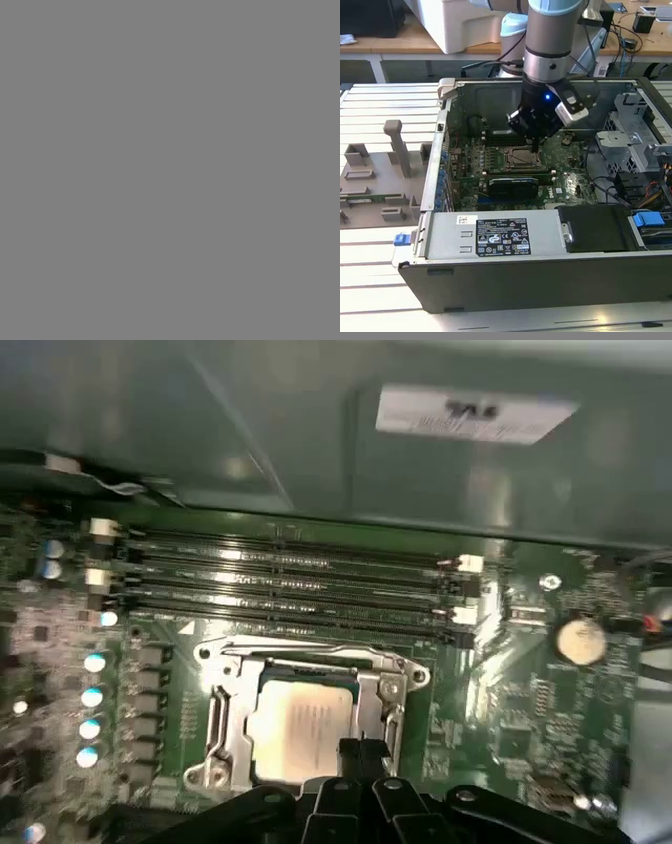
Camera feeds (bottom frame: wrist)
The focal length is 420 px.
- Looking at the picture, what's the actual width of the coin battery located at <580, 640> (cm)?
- 2.0 cm
